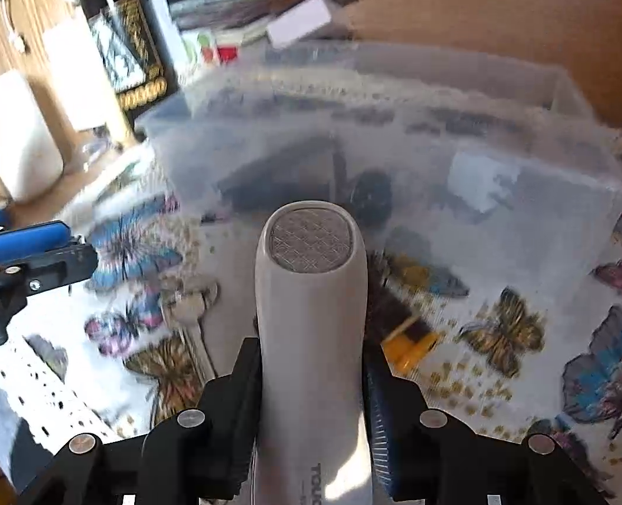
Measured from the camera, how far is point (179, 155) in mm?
201

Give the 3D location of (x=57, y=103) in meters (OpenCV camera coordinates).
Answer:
(-0.343, -0.207, 0.375)

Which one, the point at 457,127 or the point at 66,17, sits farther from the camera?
the point at 66,17

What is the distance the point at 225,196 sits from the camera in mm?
218

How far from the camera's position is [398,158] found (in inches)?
5.65

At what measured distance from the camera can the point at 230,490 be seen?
0.207 ft

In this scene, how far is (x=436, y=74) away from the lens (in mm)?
257

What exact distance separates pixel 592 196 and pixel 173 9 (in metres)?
0.395

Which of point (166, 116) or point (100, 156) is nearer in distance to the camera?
point (166, 116)

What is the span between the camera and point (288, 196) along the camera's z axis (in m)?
0.194

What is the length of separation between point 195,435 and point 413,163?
0.411 feet

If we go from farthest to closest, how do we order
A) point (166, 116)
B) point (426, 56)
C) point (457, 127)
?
point (457, 127)
point (426, 56)
point (166, 116)

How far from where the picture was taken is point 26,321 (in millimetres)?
188

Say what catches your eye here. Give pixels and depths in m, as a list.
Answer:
- wine bottle [118, 9]: 0.258 m
- box [524, 121]: 0.278 m

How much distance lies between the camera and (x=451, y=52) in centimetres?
22.7

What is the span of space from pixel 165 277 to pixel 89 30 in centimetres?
29.0

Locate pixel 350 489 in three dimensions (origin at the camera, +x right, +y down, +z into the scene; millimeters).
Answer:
(10, 62, 80)

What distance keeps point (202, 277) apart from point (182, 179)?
0.069m
